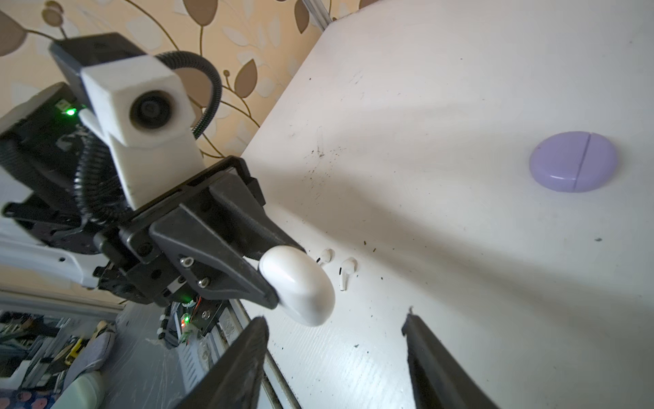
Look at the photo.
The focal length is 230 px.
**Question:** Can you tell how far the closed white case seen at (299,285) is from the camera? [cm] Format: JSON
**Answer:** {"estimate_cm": 11.3}

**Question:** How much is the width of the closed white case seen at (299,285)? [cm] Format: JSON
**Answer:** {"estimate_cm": 2.6}

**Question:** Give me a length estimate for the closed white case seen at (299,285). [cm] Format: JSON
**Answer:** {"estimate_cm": 4.5}

